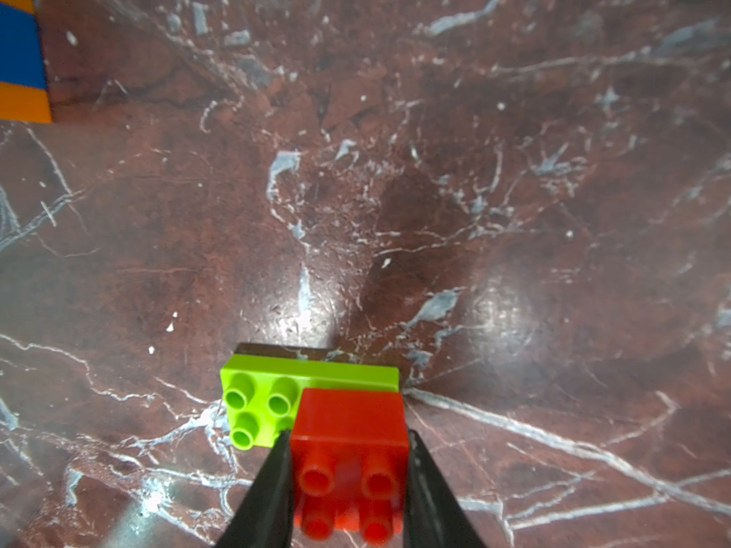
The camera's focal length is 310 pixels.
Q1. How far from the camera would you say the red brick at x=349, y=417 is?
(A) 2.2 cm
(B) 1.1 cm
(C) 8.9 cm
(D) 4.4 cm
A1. (C)

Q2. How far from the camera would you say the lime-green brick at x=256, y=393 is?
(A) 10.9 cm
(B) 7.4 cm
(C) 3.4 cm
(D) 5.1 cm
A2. (A)

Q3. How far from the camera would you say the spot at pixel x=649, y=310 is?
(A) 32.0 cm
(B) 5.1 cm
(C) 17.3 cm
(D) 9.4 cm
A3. (D)

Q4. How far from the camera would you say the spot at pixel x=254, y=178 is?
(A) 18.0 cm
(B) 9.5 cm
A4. (B)

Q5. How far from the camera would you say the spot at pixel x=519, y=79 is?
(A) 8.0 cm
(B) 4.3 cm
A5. (A)

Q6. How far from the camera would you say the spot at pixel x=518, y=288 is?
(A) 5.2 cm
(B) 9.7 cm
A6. (B)

